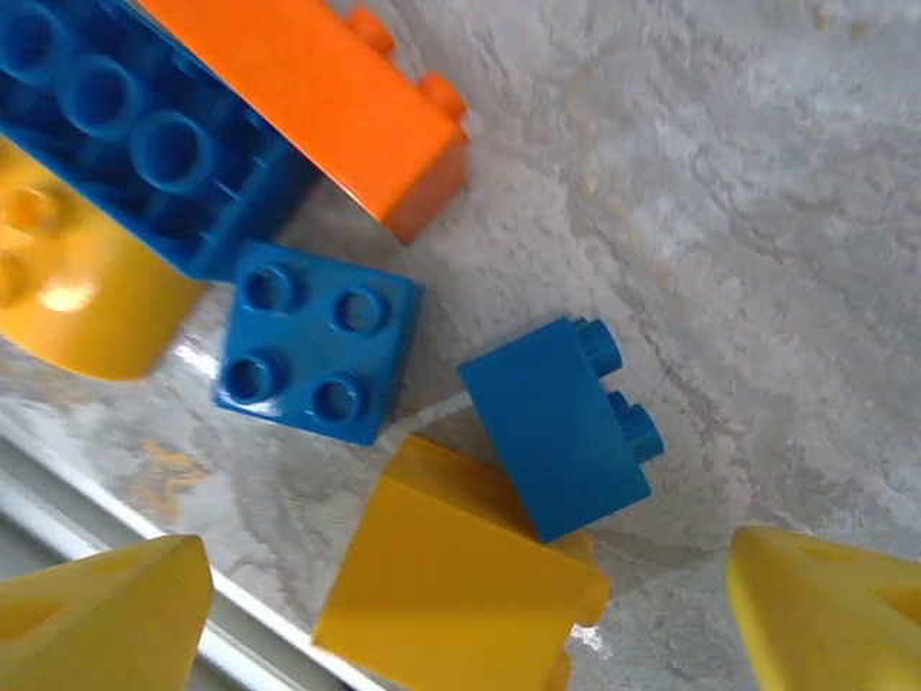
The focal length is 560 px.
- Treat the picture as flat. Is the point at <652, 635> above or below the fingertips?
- Below.
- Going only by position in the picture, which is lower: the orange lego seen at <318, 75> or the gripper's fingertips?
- The gripper's fingertips.
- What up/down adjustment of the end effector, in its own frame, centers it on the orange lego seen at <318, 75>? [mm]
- Up 73 mm.
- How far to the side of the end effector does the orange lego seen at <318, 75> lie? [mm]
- Left 23 mm.
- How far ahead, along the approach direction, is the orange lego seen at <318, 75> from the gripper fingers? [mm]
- 26 mm.
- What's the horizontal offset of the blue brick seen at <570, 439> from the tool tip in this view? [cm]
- Right 1.6 cm.
